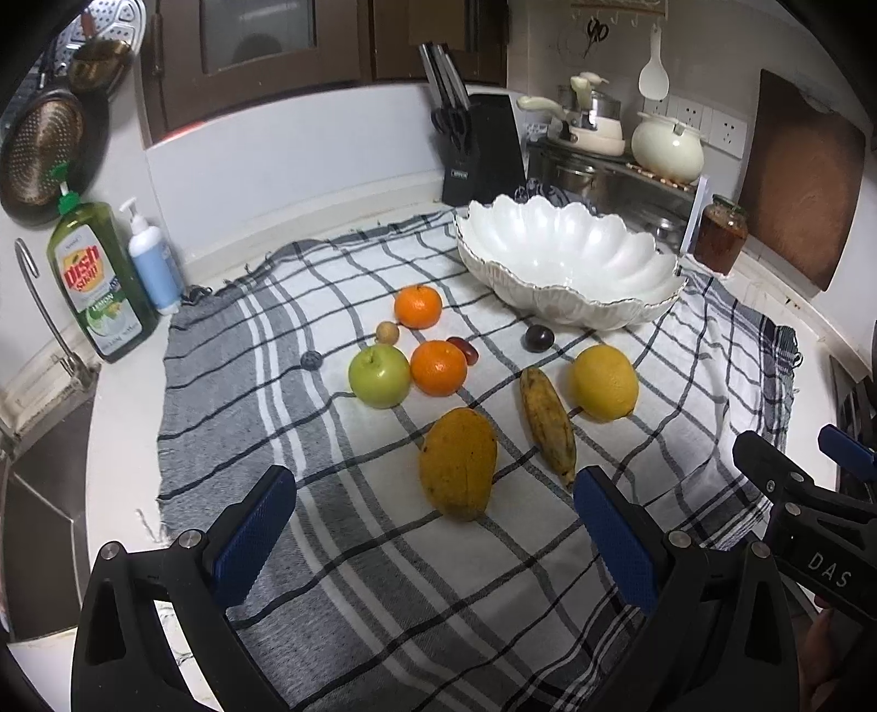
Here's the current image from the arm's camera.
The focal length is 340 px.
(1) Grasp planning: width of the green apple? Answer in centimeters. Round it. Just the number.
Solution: 5
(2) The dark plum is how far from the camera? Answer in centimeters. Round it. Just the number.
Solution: 30
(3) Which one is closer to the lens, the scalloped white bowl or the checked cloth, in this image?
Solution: checked cloth
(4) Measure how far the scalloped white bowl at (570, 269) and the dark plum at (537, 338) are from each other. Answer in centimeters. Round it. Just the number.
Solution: 19
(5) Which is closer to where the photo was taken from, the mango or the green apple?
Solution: mango
